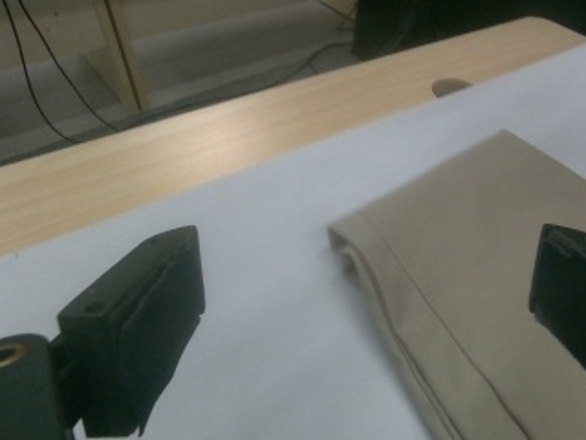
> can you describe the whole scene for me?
a folded piece of beige fabric lies on a white sheet covering most of a light wood table. dark gripper fingers come in from the left and right edges. behind the table there are some black cables and a pale wooden panel or piece of furniture.
> Taking depth into account, what's the distance between the surface at <304, 395> and the surface at <96, 226>? (in m) A rough figure will do. Format: JSON
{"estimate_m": 0.14}
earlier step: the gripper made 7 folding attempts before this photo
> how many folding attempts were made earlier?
7 attempts
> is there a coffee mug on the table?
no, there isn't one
> Please estimate how far the surface at <306, 208> lies from the trousers at <489, 228>. (in m) A rough figure will do. Format: JSON
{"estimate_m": 0.10}
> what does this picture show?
it shows a robot gripper's dark fingers above a table with a folded beige cloth item on a white covering.
> am i right that the surface at <304, 395> is further from camera than the trousers at <489, 228>
Format: JSON
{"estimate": false}
